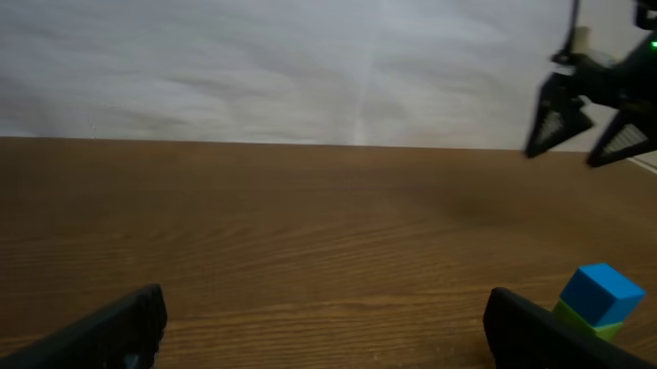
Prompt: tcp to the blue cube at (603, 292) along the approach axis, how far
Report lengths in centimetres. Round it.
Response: 14 centimetres

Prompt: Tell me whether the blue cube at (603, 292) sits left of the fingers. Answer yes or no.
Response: No

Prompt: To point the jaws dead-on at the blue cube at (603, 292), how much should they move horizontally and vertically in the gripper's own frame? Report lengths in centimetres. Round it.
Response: Right by 21 centimetres, down by 11 centimetres

